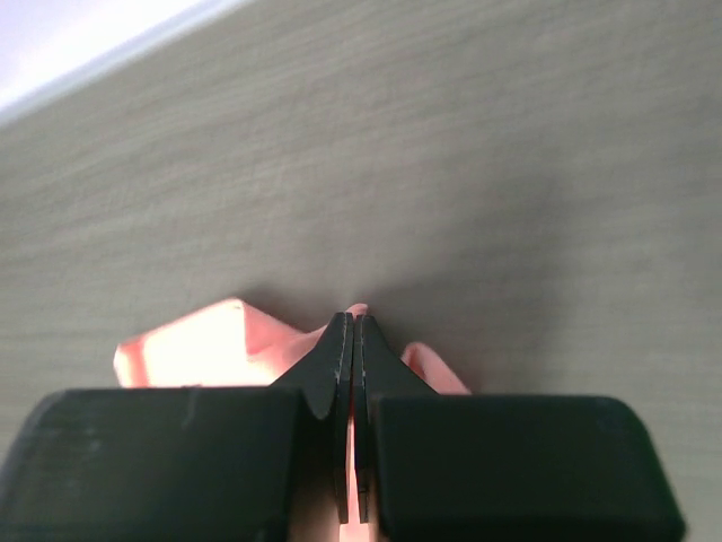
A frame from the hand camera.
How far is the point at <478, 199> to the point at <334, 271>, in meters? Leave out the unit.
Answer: 0.056
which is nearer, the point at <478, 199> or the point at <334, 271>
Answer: point at <478, 199>
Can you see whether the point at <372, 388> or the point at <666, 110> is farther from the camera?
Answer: point at <666, 110>
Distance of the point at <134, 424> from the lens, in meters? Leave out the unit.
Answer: 0.033
